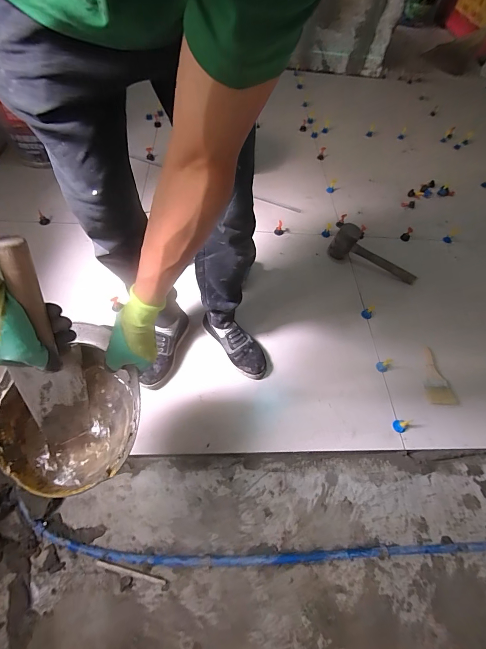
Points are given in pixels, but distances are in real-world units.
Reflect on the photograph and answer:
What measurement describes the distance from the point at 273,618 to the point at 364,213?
4.162 ft

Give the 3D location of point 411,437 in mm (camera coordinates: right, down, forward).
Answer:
(430, 288, 788)

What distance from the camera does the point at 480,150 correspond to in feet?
4.83

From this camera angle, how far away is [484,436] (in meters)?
0.79

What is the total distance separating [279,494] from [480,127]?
6.524ft

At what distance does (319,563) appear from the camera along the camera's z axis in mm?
670

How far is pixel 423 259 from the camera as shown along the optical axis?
3.719 ft

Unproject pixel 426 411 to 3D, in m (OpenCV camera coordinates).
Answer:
(0.492, 0.233, 0.832)

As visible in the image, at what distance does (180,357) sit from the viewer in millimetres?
865

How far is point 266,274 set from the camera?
103.6 centimetres

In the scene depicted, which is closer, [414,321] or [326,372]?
[326,372]

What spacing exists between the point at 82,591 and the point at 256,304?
785 mm

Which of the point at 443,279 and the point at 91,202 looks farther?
the point at 443,279

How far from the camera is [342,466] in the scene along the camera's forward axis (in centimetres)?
78.2

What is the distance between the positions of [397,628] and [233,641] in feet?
1.08

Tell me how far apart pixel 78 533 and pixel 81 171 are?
0.72 meters

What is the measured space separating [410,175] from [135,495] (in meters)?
1.59

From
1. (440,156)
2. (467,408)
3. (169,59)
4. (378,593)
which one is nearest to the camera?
(169,59)

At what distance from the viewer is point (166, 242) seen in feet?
1.20

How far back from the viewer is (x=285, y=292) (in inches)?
39.47

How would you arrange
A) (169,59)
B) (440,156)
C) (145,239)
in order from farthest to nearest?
(440,156)
(169,59)
(145,239)

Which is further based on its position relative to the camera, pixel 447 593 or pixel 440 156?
pixel 440 156

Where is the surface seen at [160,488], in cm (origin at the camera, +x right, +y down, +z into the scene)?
(-19.3, 38.5, 72.8)
